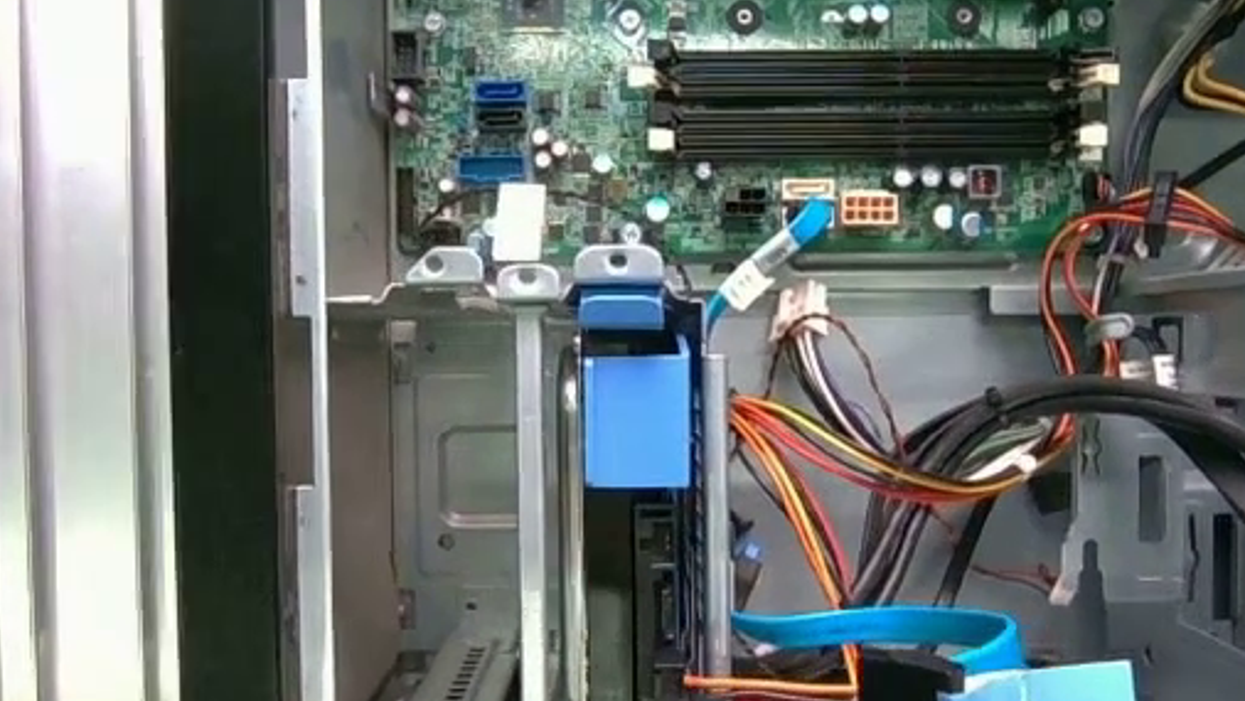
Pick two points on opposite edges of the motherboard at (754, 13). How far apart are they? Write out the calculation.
Real size ≈ 24.4 cm
Opposite edges: (394, 13), (1108, 13)
Size in pixels = 1108 - 394 = 714 px
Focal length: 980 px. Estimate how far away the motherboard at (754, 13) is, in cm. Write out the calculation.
Depth = focal length * real size / size in pixels = 980 * 24.4 / 714 = 33.5 cm
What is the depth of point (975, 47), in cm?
32.8
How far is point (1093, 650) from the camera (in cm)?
35.1
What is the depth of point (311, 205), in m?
0.18
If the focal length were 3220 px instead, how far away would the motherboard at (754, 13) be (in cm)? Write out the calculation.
Depth = focal length * real size / size in pixels = 3220 * 24.4 / 714 = 110.0 cm
